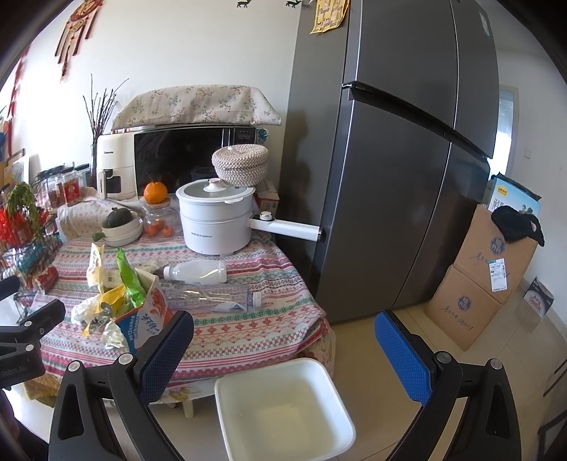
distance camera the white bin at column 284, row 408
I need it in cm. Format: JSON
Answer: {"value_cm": 45}
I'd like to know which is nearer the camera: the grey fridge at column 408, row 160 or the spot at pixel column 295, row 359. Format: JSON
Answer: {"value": "spot at pixel column 295, row 359"}
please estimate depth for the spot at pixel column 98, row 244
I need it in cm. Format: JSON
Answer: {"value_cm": 57}
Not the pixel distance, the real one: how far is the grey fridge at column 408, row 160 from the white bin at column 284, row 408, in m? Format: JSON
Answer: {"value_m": 0.75}
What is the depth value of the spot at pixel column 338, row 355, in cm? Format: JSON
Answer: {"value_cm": 69}
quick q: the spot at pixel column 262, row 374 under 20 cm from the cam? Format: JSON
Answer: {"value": false}
